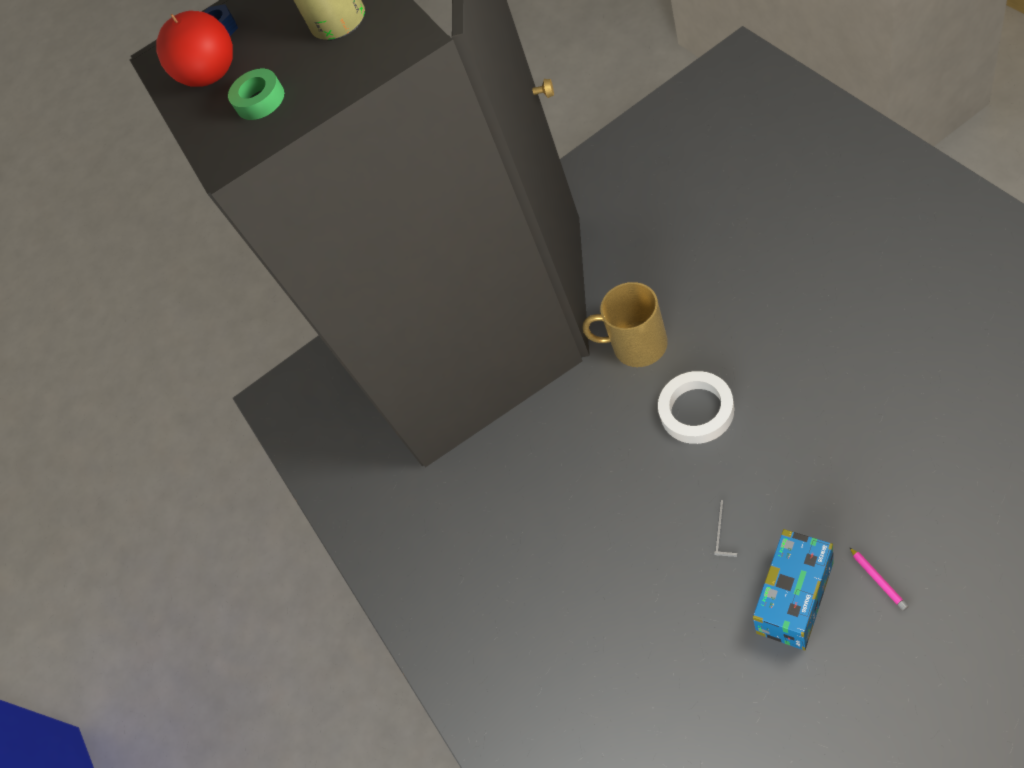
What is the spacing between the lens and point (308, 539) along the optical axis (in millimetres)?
2475

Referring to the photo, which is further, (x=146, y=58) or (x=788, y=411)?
(x=788, y=411)

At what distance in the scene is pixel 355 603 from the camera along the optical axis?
2.352m

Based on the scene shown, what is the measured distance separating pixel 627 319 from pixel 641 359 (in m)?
0.082

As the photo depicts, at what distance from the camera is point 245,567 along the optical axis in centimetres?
248.3

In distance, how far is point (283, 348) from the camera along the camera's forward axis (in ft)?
9.230

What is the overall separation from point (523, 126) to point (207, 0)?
2947 millimetres

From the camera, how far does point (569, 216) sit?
5.342ft

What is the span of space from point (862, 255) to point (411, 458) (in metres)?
0.772

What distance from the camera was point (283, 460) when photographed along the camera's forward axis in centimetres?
165.9

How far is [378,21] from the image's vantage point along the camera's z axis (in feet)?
3.647

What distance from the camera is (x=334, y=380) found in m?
1.716

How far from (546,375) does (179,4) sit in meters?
2.992

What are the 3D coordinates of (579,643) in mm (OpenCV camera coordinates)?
(92, 354, 1369)

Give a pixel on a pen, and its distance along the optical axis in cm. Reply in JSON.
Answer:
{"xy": [879, 580], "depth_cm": 129.4}

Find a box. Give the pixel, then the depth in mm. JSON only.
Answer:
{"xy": [793, 589], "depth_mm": 1256}

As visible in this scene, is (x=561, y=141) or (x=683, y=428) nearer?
(x=683, y=428)

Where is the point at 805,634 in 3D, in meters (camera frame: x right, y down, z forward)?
(0.363, 0.310, 1.242)

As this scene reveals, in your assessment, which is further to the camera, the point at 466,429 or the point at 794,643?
the point at 466,429
